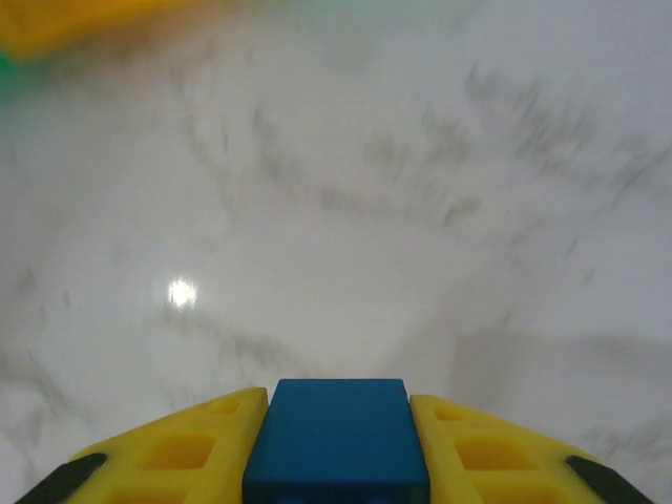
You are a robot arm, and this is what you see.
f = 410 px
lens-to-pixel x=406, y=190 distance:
187 millimeters
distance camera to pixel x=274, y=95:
201 millimeters
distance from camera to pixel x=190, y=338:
200 millimeters
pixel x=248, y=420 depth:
77 millimeters
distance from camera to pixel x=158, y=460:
70 millimeters
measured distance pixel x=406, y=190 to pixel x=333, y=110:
52 millimeters
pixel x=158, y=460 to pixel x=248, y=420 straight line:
16 millimeters
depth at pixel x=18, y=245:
220 millimeters
